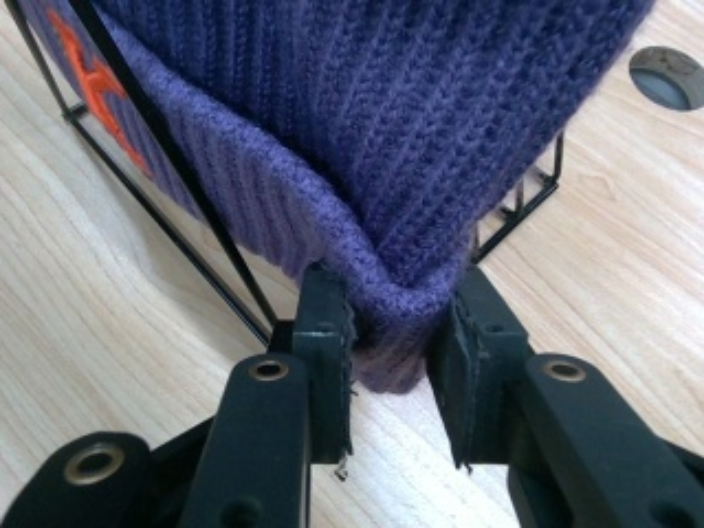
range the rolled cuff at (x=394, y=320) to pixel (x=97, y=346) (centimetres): 16.5
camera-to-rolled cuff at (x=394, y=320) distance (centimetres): 7.4
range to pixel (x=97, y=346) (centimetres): 19.4
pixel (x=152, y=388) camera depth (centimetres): 18.9
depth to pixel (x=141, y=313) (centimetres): 20.0
